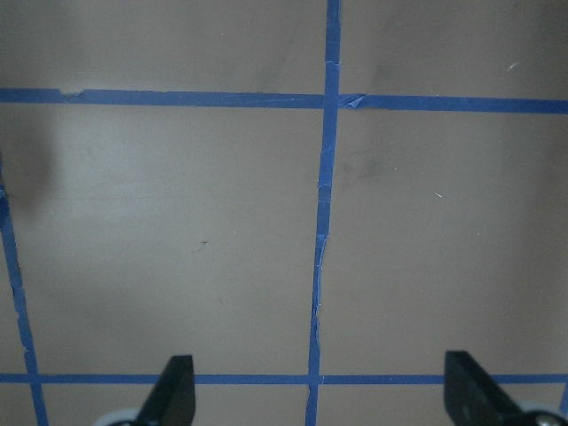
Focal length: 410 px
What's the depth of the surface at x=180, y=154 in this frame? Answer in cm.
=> 30.1
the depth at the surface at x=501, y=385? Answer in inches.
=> 14.7
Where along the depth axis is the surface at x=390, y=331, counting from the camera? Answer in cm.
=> 35.3
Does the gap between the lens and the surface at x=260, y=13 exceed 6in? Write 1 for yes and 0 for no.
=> 1
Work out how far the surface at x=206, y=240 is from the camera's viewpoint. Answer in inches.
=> 12.7
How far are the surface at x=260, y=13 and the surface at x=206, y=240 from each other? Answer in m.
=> 0.167
